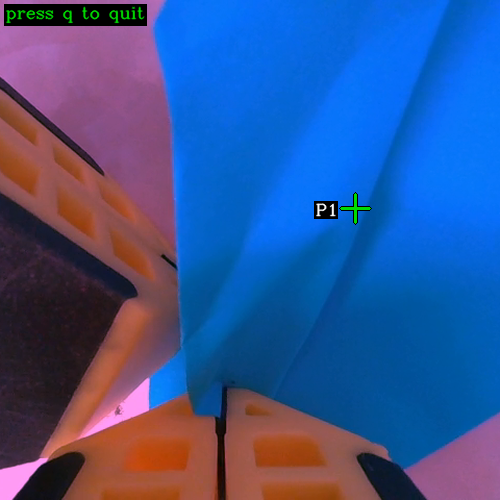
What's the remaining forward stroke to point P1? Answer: Approx. 9 mm.
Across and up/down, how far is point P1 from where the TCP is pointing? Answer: Right: 27 mm; up: 45 mm.
